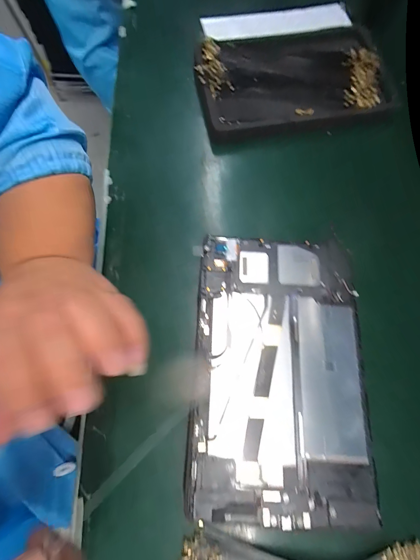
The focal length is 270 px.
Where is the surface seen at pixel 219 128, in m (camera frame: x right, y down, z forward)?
(0.012, -0.186, 0.328)

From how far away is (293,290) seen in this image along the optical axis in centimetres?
26.4

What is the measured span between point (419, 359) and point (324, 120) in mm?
349

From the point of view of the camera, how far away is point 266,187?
42.2 centimetres

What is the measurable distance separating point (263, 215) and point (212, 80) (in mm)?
206

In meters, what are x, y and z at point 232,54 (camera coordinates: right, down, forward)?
(0.030, -0.295, 0.352)

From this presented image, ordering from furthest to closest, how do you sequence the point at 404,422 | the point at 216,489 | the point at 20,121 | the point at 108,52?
the point at 108,52 > the point at 404,422 > the point at 216,489 > the point at 20,121

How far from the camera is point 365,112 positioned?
1.132ft

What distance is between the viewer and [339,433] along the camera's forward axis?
22.7 cm

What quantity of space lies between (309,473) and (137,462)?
0.14 metres

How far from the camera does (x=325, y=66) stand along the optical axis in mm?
356

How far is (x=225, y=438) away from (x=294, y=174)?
1.203ft

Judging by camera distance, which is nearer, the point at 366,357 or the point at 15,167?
the point at 15,167

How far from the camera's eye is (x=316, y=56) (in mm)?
365

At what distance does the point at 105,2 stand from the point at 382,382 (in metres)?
0.89

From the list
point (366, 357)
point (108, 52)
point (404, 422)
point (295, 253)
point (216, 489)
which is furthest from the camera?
point (108, 52)

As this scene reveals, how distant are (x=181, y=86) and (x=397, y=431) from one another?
20.90 inches

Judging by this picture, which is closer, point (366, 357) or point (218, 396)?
point (218, 396)

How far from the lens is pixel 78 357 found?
0.401 ft

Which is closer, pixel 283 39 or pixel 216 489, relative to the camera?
pixel 216 489

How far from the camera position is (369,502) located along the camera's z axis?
209mm

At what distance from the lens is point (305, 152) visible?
0.38m

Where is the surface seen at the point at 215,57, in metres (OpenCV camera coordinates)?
(0.007, -0.291, 0.350)
